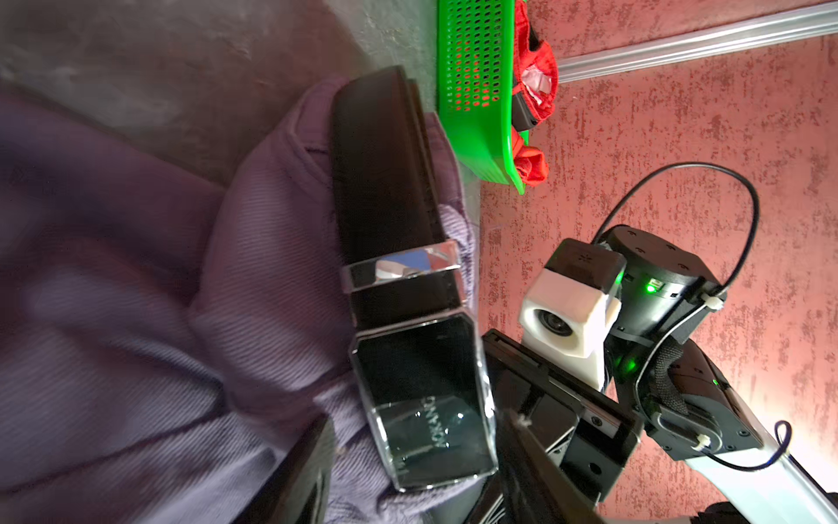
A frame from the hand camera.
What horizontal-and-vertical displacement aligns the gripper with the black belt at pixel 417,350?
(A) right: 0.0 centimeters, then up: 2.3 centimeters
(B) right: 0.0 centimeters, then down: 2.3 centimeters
(A) right: 0.0 centimeters, then up: 2.3 centimeters
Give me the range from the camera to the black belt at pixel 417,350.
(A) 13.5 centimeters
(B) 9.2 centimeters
(B) 9.2 centimeters
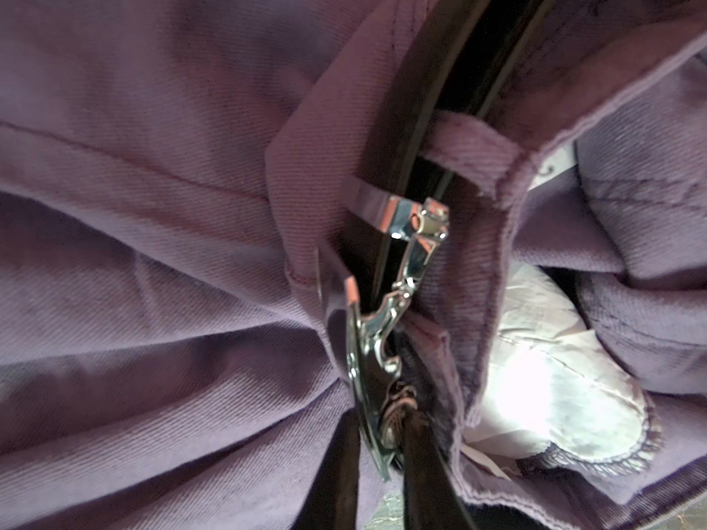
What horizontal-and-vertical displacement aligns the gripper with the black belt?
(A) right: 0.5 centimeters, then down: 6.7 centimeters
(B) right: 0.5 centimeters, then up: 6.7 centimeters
(B) right: 0.5 centimeters, then up: 6.7 centimeters
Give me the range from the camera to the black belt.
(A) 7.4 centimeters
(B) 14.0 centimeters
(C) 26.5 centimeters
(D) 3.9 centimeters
(A) 7.4 centimeters
